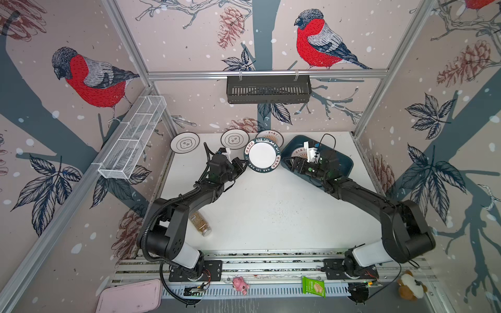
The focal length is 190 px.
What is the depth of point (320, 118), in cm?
119.7
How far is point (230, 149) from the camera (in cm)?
114.3
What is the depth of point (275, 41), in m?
0.87
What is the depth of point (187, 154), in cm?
112.3
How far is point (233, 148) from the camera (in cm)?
114.5
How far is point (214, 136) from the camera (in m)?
1.22
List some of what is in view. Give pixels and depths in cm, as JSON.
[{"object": "green snack packet", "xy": [315, 287], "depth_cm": 69.6}, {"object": "aluminium horizontal frame bar", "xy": [151, 73], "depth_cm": 93.8}, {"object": "pink tray lid", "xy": [143, 295], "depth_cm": 67.9}, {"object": "brown white plush dog", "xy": [410, 289], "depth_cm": 68.0}, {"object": "black hanging wire basket", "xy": [296, 89], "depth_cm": 95.2}, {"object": "pink plush toy", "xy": [238, 283], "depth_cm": 69.5}]
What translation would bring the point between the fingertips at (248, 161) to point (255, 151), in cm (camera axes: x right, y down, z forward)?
3.4, -4.9, 2.8
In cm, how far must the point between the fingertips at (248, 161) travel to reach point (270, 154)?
11.5
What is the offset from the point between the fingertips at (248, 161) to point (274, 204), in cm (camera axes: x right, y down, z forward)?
12.7, 21.3, 3.7
